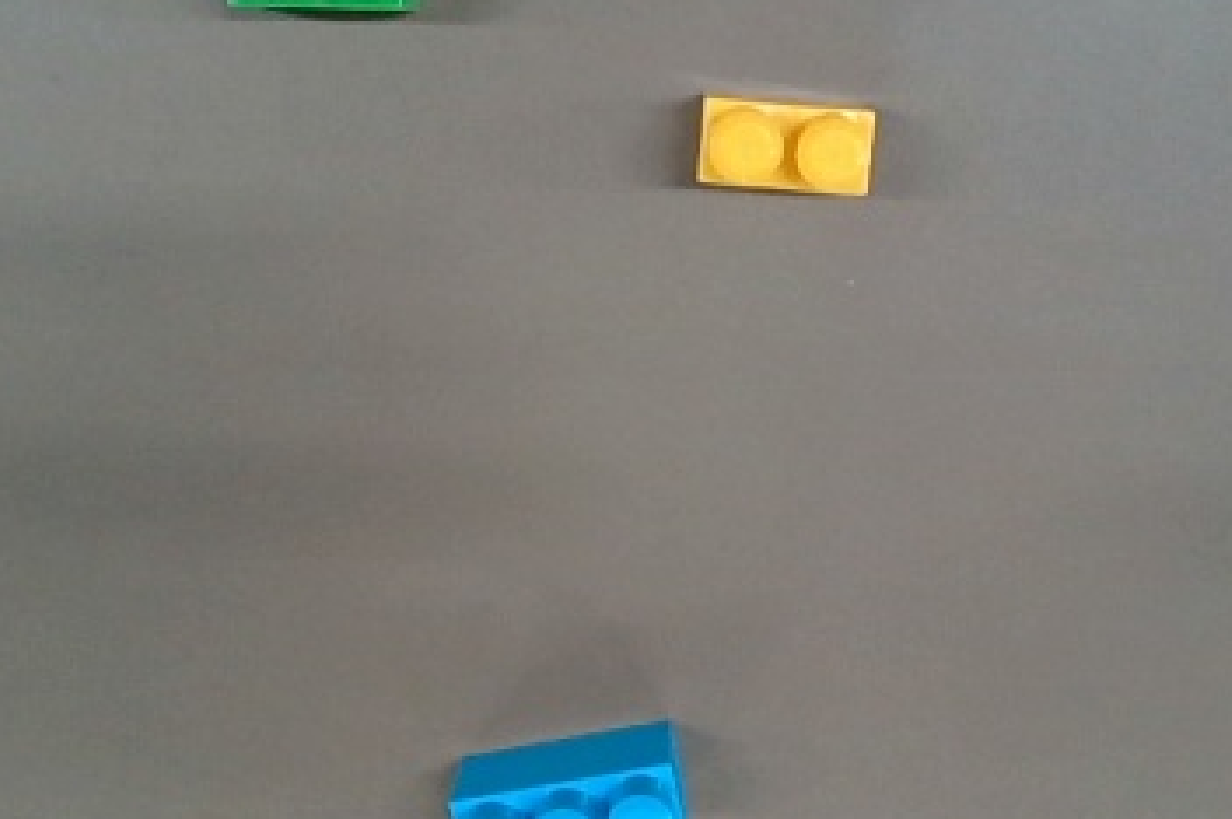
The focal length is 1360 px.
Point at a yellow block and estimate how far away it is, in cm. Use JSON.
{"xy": [789, 148], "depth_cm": 49.3}
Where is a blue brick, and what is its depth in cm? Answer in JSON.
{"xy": [568, 806], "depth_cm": 54.9}
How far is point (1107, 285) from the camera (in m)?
0.541
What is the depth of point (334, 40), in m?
0.518
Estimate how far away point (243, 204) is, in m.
0.533
